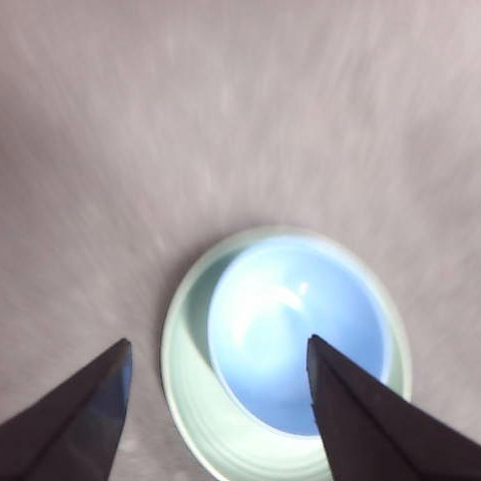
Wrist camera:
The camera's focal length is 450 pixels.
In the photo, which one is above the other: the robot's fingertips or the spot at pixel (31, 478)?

the robot's fingertips

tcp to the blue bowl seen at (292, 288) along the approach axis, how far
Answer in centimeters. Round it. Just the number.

24

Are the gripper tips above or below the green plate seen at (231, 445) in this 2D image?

above

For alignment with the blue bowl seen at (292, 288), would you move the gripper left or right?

right

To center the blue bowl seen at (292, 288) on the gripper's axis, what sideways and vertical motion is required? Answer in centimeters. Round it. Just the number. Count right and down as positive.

6, 10

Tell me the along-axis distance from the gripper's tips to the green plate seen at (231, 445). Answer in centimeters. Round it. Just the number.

15

